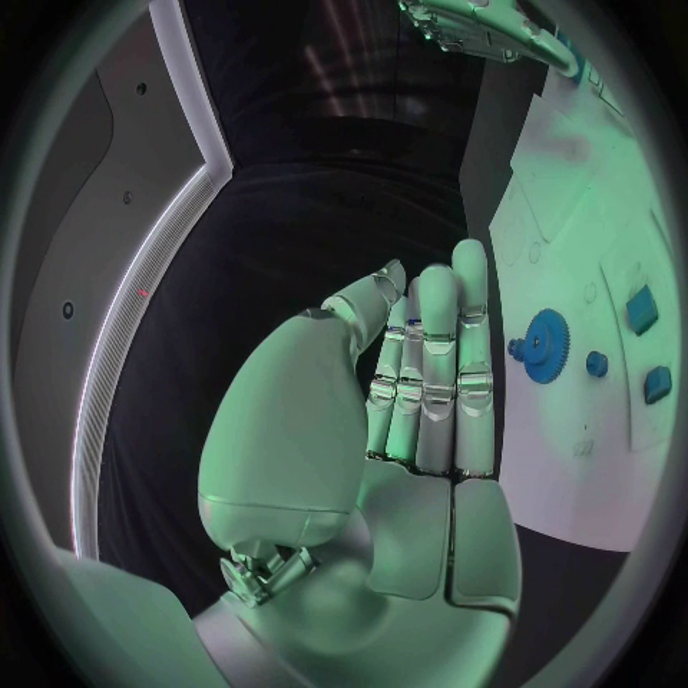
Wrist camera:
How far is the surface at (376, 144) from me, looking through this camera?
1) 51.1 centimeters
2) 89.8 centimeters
2
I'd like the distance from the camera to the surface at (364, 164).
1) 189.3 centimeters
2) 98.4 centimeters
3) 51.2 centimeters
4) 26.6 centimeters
2
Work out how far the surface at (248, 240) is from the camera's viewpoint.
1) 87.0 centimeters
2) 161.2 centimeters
1
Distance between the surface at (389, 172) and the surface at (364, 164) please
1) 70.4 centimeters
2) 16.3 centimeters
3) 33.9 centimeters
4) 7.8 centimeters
2
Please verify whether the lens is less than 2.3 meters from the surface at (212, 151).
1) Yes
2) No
1
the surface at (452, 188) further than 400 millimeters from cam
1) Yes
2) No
1
